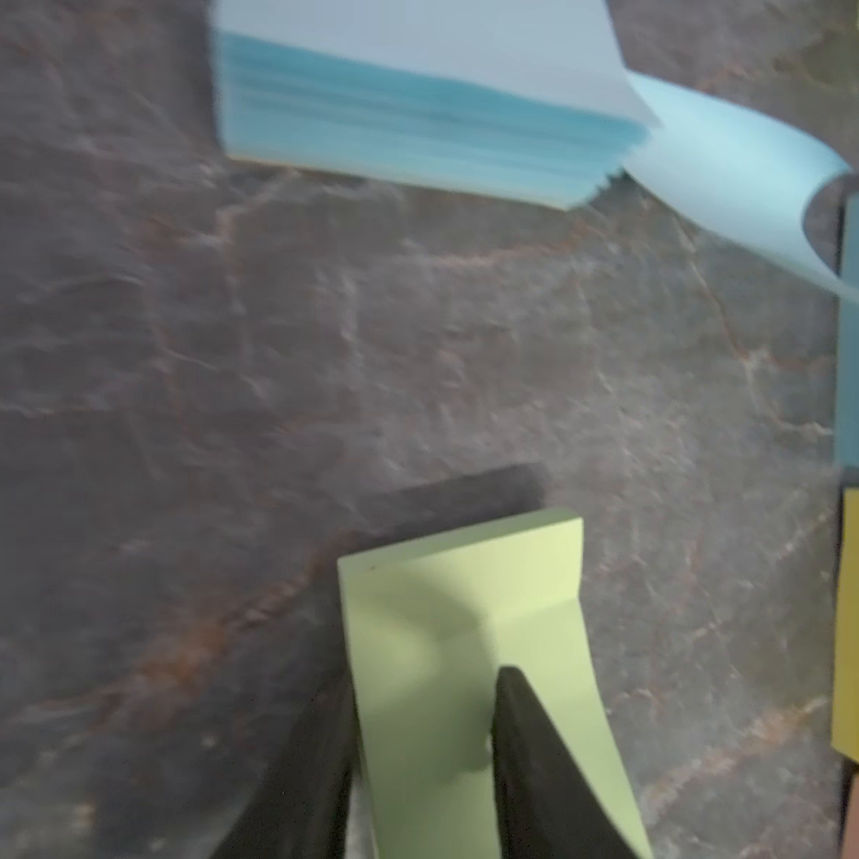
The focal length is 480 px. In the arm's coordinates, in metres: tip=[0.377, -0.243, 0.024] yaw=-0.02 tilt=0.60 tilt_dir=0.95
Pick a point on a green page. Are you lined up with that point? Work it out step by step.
Green page: at (460, 603)
Going straight down, the gripper lands at: (412, 696)
Gap right in the picture ≈ 0.008 m
Gap up in the picture ≈ 0.018 m
Picture right, in the arm's axes = (cos(yaw), sin(yaw)) = (cos(-0.02), sin(-0.02)) = (1.000, -0.020)
Picture up, in the arm's axes = (-sin(yaw), cos(yaw)) = (0.020, 1.000)
Move = gap right × picture right + gap up × picture up = 0.008 × (1.000, -0.020) + 0.018 × (0.020, 1.000) = (0.008, 0.018) m
New position = tip + move = (0.377, -0.243) + (0.008, 0.018) = (0.385, -0.225) m
Distance to move = √(0.008² + 0.018²) = 0.01970 m
Lined up (within 0.02 m)? 0.01970 < 0.02, so yes
